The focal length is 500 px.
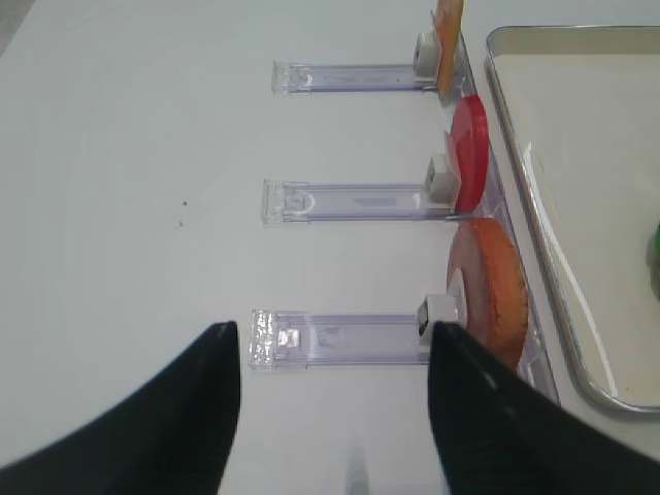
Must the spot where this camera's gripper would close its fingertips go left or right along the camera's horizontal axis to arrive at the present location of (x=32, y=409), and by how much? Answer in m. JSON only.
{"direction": "left", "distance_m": 0.186}

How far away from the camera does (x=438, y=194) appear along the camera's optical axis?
368 millimetres

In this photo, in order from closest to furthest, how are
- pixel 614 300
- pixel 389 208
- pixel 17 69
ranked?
1. pixel 614 300
2. pixel 389 208
3. pixel 17 69

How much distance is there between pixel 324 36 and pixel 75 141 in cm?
26.4

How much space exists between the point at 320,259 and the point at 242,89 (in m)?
0.21

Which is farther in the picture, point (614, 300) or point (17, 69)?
point (17, 69)

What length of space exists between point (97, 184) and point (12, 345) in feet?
0.46

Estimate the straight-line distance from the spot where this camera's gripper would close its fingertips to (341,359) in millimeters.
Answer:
211

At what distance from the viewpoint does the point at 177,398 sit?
8.2 centimetres

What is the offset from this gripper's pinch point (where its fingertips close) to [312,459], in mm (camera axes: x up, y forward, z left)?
(-106, 170, 11)

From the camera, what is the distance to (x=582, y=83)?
0.46 metres

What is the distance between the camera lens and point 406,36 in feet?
1.74

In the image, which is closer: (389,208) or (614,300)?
(614,300)

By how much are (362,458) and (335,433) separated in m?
0.02

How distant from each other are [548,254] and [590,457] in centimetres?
30.4

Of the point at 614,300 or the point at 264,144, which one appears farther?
the point at 264,144

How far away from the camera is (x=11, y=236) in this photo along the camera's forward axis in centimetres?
39.3

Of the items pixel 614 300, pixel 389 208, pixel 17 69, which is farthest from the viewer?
pixel 17 69

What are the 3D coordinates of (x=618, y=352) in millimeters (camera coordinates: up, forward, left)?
(-79, 313, -176)

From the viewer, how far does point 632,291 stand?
1.100ft

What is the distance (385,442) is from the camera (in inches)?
11.53

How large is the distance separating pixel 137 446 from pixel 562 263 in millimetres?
337

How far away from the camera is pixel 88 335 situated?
1.122 feet

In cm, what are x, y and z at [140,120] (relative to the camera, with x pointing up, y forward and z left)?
(9.5, 46.5, 17.4)

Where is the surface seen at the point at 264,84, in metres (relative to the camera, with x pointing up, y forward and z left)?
(0.135, 0.489, 0.064)

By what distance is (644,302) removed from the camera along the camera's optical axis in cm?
33.0

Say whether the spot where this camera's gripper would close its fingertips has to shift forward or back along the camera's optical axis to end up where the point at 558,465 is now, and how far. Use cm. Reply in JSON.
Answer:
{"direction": "back", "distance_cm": 5.8}
